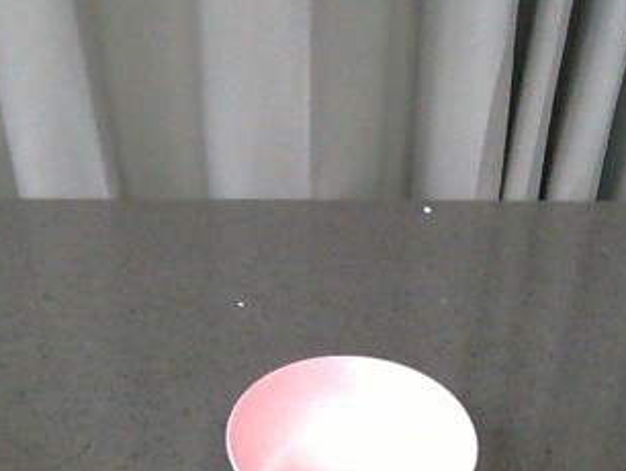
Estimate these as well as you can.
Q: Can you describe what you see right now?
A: I see a pink bowl, partly cut off at the bottom of the view, on a dark speckled surface with grey curtains behind it.
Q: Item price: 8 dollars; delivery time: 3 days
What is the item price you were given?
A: 8 dollars
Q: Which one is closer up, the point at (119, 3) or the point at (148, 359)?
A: point at (148, 359)
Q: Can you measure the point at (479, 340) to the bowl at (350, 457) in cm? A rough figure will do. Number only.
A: 15
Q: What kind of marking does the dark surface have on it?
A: Small specks
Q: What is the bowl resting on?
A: A dark grey tabletop or counter
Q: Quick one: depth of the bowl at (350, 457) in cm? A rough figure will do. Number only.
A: 44
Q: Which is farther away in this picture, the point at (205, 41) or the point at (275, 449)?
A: point at (205, 41)
